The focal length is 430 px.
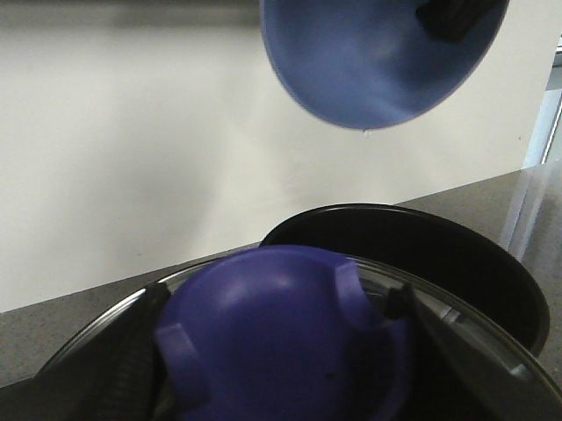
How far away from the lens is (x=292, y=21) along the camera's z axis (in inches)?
10.86

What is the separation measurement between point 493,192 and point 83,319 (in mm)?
598

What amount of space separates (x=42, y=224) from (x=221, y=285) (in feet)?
1.228

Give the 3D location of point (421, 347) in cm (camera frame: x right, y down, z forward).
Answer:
(2.7, 3.0, 8.5)

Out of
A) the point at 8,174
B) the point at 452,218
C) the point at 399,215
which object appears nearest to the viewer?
the point at 399,215

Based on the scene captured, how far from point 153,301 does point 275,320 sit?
0.028 m

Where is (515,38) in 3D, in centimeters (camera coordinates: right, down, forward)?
(33.2, -22.0, 62.0)

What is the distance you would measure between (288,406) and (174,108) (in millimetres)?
374

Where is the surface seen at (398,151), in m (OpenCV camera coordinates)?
(0.162, -0.058, 0.602)

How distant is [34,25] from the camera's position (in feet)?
1.136

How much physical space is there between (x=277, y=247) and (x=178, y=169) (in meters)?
0.360

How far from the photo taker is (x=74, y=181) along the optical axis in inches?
16.12

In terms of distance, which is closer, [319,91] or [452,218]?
[319,91]

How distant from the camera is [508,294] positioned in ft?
0.902

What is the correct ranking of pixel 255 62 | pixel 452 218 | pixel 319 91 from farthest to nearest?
pixel 452 218, pixel 255 62, pixel 319 91

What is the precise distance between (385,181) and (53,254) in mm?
423

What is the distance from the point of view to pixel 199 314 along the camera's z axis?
0.317ft

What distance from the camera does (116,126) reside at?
1.333 ft

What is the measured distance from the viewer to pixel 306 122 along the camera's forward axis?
1.659 ft

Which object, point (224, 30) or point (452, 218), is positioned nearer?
point (224, 30)

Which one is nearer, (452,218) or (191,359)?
(191,359)

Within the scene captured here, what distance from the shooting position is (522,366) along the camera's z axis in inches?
6.08

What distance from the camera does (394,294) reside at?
0.106 meters
